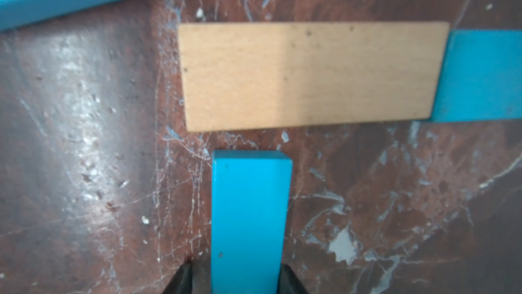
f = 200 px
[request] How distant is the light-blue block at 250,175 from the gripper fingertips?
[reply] 51 mm
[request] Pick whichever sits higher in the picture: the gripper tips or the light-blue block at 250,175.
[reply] the light-blue block at 250,175
